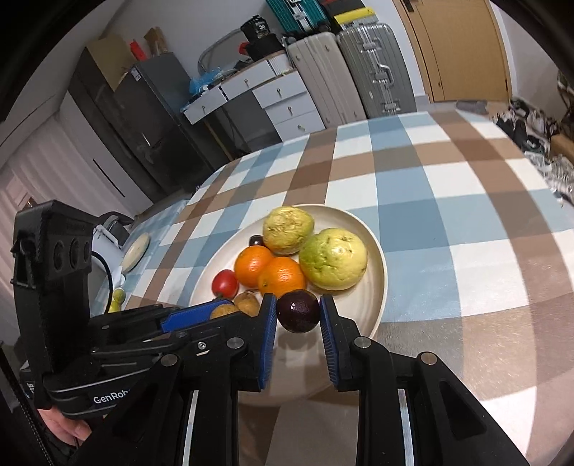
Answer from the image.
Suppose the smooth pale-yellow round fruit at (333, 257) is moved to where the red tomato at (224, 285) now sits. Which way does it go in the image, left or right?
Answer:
Left.
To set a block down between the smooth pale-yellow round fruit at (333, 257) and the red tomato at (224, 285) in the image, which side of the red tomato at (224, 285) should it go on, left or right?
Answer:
Right.
